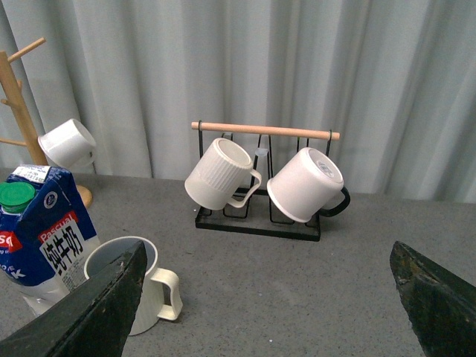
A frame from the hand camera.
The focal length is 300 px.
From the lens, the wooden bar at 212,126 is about 51 centimetres away.
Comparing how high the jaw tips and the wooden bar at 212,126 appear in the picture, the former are lower.
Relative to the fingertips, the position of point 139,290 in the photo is lower.
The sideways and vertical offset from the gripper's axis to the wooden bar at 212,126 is 5 centimetres to the left and 10 centimetres down.
